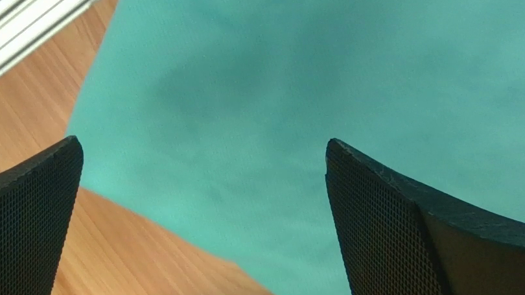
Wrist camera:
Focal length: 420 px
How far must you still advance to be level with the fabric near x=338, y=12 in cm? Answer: 8.1
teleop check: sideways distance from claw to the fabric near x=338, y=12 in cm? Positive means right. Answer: 6.5
